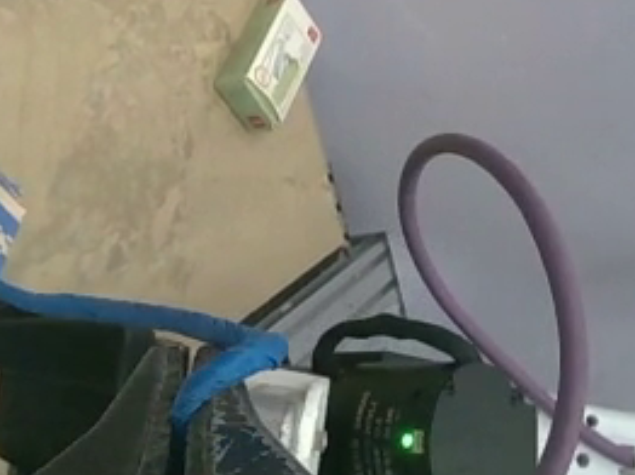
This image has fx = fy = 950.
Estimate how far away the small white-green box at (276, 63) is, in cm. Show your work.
Physical size ≈ 6.3 cm
Endpoints: (238, 43), (304, 79)
Size in pixels = √((304 − 238)² + (79 − 43)²) = 75 px
Depth = focal length × physical size / size in pixels = 950 × 6.3 / 75 = 79.8 cm
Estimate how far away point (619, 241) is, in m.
0.78
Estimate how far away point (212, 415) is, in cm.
10.9
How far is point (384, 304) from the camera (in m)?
0.91
